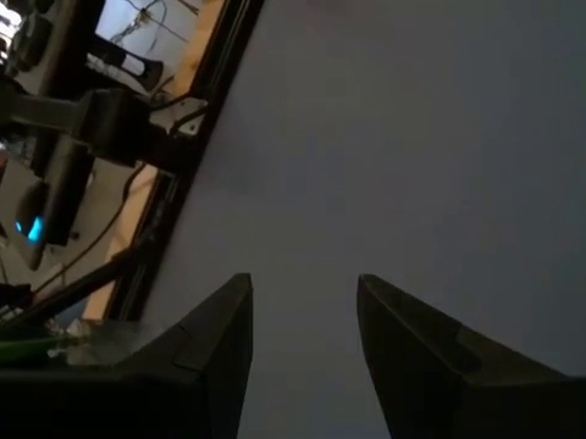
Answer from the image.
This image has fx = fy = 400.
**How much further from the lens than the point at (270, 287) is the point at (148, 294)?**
15.5 centimetres

